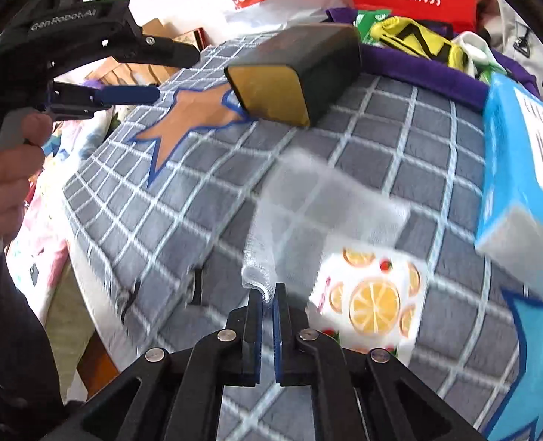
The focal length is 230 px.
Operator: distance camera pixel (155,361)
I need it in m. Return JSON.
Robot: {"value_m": 0.056}
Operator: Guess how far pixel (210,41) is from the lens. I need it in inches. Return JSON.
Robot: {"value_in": 24.0}
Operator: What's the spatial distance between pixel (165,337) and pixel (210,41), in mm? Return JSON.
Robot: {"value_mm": 872}
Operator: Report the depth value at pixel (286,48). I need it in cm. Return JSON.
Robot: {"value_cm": 14.5}
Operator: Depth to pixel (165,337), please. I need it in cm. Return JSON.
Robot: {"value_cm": 12.6}
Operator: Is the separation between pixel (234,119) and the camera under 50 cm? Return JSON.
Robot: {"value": true}
